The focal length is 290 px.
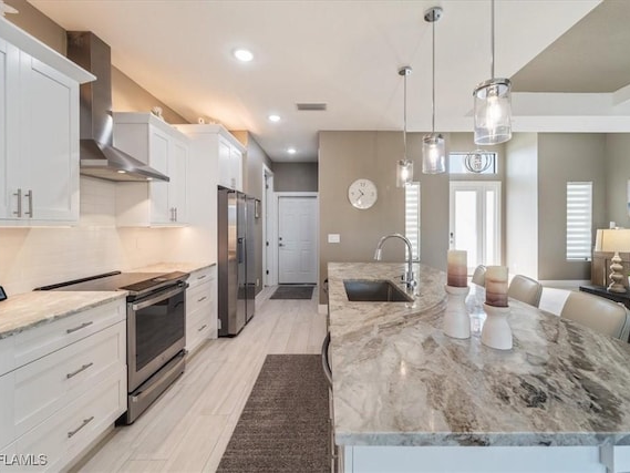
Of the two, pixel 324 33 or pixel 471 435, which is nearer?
pixel 471 435

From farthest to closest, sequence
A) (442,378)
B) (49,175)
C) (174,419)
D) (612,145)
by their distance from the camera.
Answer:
1. (612,145)
2. (174,419)
3. (49,175)
4. (442,378)

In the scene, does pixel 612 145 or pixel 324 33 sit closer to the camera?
pixel 324 33

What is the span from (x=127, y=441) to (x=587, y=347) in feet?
8.19

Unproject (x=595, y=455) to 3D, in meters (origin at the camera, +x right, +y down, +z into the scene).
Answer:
(0.65, 0.50, 0.64)

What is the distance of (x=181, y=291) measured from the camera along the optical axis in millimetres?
2623

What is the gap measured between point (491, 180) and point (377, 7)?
20.9 feet

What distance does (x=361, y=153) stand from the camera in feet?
14.9

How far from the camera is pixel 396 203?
14.9 ft

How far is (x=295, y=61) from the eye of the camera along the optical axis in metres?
2.59

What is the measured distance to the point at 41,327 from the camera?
4.63 ft

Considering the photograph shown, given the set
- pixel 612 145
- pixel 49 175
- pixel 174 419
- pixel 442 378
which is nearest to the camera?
pixel 442 378

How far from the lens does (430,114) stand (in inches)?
149

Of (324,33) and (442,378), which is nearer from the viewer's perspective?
(442,378)

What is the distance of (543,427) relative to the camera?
0.59 meters

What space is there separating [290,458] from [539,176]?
695 centimetres

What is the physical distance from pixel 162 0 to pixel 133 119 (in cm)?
112

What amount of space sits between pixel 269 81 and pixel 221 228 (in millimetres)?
1733

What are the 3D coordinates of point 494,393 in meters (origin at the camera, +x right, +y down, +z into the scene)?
(0.46, 0.40, 0.72)

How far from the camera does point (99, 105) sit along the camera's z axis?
7.89ft

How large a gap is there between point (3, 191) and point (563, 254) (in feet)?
26.6

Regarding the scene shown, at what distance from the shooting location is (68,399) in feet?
5.07

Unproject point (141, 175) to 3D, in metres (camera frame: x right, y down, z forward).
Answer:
(-1.45, -0.51, 2.47)
